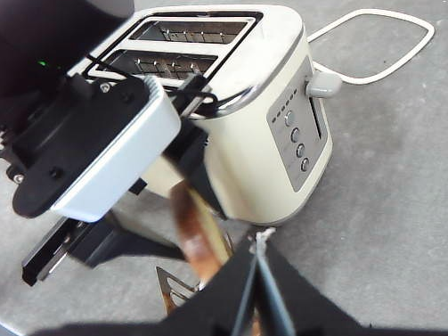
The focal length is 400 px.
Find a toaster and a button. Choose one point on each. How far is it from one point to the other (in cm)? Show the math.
Toaster: pixel (268, 151), depth ≈ 34.7 cm
Button: pixel (289, 117), depth ≈ 35.5 cm
Offset across the image ≈ 3.6 cm
Depth offset = 35.5 - 34.7 = 0.8 cm
Straight-line distance = √(offset across the image² + depth offset²) = √(3.6² + 0.8²) = 3.7 cm
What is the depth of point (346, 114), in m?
0.52
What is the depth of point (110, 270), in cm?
46.4
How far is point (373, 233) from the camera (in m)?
0.40
